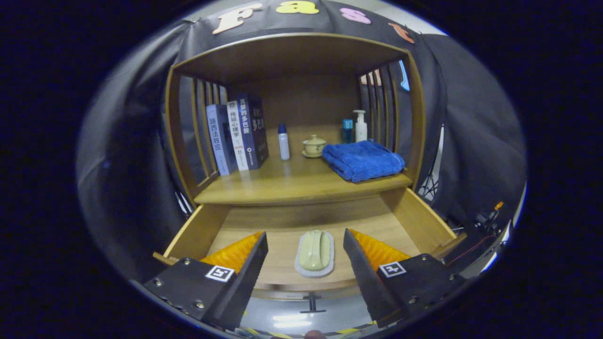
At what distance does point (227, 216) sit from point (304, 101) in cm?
54.0

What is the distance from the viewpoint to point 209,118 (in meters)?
0.360

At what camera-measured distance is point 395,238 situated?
29.2 cm

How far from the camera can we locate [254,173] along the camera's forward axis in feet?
1.452

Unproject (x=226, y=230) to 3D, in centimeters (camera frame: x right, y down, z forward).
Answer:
(-21.5, 17.2, 35.9)

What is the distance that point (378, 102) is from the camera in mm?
403

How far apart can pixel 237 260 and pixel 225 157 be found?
0.413 meters

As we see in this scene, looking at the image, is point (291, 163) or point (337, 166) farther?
point (291, 163)

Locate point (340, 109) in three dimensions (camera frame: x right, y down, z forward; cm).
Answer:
(14.4, -30.3, 55.6)

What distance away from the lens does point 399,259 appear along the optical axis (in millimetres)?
76

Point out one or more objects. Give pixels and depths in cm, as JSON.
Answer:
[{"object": "wooden countertop", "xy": [292, 186], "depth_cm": 34.6}, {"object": "folded blue towel", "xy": [362, 161], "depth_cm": 32.8}, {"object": "small white bottle", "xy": [284, 141], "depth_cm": 50.1}, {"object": "pulled-out wooden drawer", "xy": [426, 221], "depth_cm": 23.7}, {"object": "lidded cream teacup", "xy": [313, 146], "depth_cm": 49.6}]

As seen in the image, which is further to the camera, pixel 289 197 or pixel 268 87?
pixel 268 87

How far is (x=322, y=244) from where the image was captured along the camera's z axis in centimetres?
27.9

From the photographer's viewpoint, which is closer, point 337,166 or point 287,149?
point 337,166

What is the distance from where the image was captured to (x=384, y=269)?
0.064 m

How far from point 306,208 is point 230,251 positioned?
0.363 meters

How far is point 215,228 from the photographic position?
342 millimetres

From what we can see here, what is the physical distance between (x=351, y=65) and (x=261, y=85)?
0.347 metres
